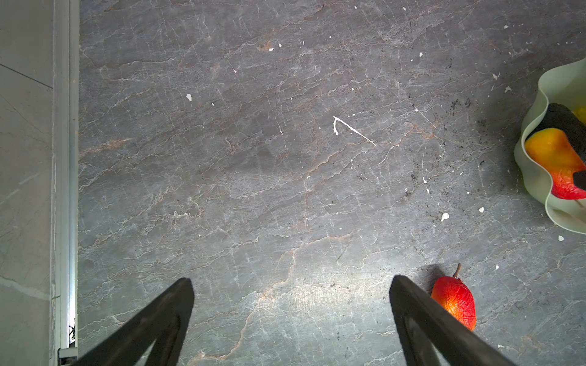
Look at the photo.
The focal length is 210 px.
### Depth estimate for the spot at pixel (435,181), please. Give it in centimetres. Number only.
27.5

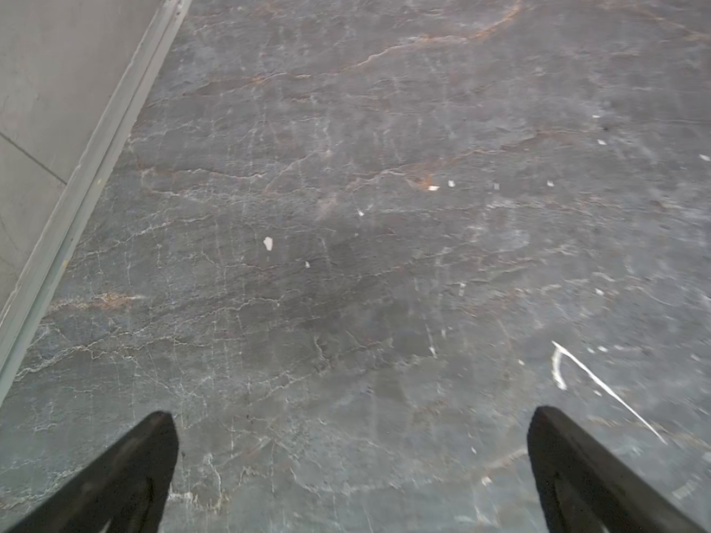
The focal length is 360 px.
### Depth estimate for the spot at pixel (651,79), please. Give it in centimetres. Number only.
29.2

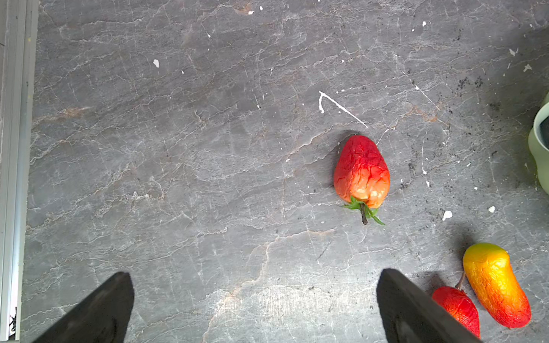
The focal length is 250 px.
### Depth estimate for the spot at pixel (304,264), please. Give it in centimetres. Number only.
29.7

